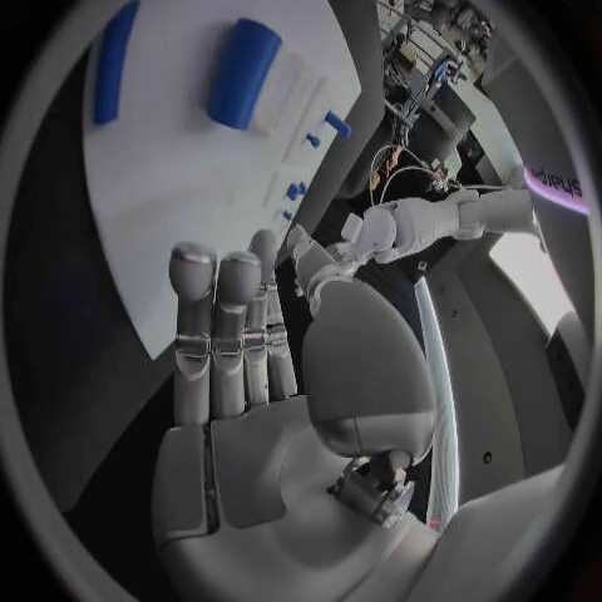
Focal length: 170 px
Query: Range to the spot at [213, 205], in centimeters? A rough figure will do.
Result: Around 16 cm
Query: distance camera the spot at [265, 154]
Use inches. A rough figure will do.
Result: Around 7 in
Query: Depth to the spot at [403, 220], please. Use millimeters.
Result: Around 331 mm
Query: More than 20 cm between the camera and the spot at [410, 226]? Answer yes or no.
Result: Yes
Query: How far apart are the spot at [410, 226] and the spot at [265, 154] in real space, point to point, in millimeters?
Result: Around 338 mm
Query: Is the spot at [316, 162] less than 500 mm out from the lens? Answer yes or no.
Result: Yes
